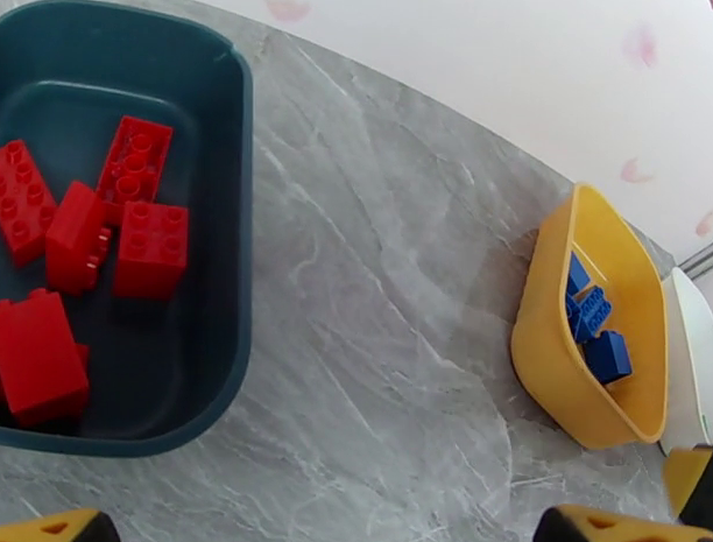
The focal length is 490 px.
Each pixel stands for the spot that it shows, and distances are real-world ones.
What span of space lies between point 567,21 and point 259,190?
0.345 metres

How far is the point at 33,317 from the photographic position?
0.479 ft

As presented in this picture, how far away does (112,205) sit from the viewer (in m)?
0.216

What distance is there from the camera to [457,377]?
31.8 centimetres

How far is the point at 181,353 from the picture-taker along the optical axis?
0.728 ft

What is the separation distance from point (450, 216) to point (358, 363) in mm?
170

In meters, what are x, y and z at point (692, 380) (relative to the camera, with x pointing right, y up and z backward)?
(0.355, -0.107, -0.407)

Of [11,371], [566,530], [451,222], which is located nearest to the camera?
[566,530]

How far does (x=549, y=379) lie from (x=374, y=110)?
26.6 centimetres

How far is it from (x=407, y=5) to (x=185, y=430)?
0.398 meters

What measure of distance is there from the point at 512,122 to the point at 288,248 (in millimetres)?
342

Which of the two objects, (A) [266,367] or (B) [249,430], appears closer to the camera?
(B) [249,430]

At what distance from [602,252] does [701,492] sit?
0.356 meters

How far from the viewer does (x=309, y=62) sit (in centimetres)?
40.7

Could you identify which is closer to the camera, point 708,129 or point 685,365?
point 685,365

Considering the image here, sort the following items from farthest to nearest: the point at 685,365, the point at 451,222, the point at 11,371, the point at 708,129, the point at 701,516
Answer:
the point at 708,129, the point at 685,365, the point at 451,222, the point at 701,516, the point at 11,371

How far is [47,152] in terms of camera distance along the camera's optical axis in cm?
23.4

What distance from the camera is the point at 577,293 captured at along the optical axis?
0.428 metres

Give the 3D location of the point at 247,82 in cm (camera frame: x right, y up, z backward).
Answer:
(-5.9, 10.5, -25.1)

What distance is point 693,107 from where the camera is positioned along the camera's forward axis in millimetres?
462

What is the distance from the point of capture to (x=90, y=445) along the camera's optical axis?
13.1cm

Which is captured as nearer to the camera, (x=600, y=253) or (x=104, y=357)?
(x=104, y=357)

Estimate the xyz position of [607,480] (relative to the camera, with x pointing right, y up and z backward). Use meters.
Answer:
(0.224, -0.179, -0.357)
